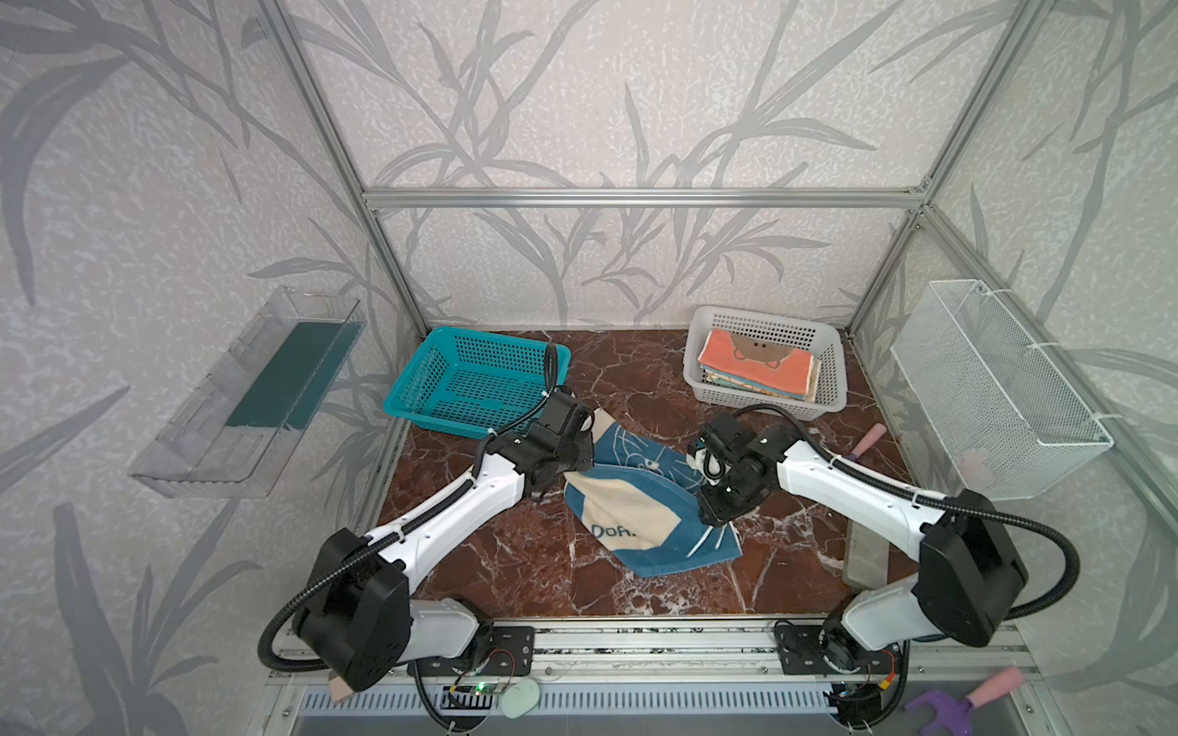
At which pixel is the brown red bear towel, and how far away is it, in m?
(775, 360), 1.107 m
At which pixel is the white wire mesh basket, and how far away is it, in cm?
(989, 419), 80.7 cm
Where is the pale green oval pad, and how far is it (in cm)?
(521, 695), 70.3 cm
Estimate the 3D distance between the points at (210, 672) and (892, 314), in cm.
148.4
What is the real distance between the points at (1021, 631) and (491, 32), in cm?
136.1
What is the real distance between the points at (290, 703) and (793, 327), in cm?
122.0
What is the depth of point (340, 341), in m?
0.715
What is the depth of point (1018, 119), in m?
0.773
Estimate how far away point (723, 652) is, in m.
0.772
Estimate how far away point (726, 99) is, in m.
0.848
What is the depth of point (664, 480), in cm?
90.1
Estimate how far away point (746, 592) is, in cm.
82.1
